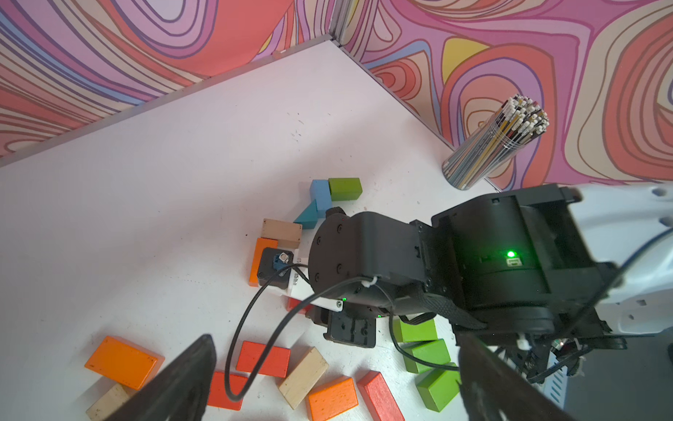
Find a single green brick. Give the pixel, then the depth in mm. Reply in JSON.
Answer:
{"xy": [345, 188], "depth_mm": 435}

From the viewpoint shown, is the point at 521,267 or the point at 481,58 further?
the point at 481,58

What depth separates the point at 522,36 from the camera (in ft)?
1.60

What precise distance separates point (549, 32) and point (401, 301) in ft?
1.97

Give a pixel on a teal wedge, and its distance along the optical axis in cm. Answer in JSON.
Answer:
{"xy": [307, 216], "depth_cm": 39.3}

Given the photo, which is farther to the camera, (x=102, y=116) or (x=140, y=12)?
(x=102, y=116)

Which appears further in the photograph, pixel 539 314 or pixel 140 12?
pixel 140 12

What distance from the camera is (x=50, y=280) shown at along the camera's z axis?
0.932ft

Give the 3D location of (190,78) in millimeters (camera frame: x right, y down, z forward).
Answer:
(-288, -245, 476)

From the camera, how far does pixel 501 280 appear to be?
14.3 centimetres

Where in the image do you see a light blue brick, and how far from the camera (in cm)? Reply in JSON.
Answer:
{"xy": [320, 192], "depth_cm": 41.7}

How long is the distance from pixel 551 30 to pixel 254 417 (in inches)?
29.80

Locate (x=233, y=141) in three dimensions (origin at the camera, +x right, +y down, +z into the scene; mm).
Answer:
(-187, -118, 443)

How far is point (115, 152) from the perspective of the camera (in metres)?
0.37

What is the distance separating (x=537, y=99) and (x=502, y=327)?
0.58 metres

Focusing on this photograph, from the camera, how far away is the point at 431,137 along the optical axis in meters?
0.62

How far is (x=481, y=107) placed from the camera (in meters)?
0.60

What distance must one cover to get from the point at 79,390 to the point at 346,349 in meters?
0.30

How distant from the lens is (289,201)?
1.393ft

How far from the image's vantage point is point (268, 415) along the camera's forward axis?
0.960 feet
